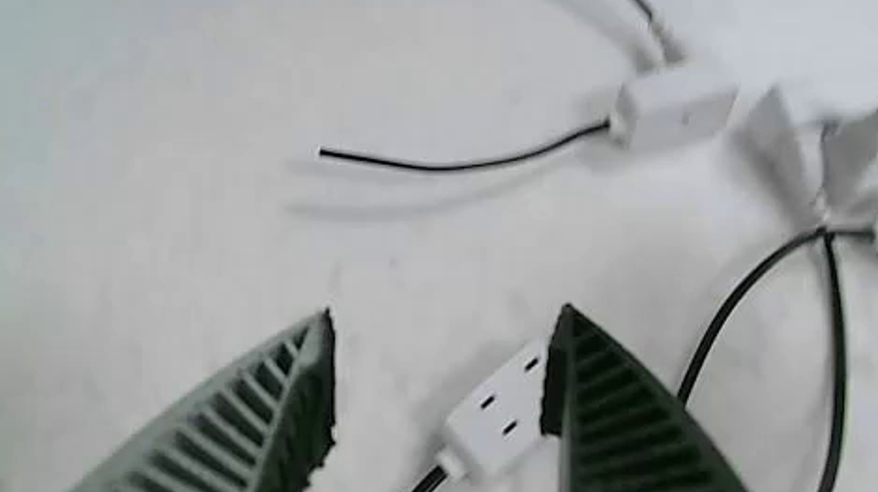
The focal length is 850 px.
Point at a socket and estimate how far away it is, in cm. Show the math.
Position in the image: (504, 412)
Endpoints: (477, 385), (534, 442)
Span in the image = sqrt((534 - 477)^2 + (442 - 385)^2) = 81 px
Real span ≈ 2.6 cm
Distance = focal length * real span / span in the image = 850 * 2.6 / 81 = 27.3 cm
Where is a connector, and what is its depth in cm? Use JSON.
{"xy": [673, 103], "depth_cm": 32.5}
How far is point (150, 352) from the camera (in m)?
0.306
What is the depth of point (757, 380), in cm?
30.0
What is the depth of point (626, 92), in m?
0.329
